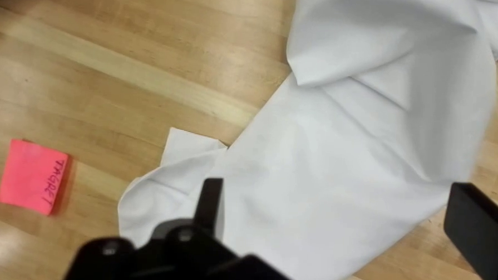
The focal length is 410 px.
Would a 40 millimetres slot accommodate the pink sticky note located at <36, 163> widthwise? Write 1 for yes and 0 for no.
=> 0
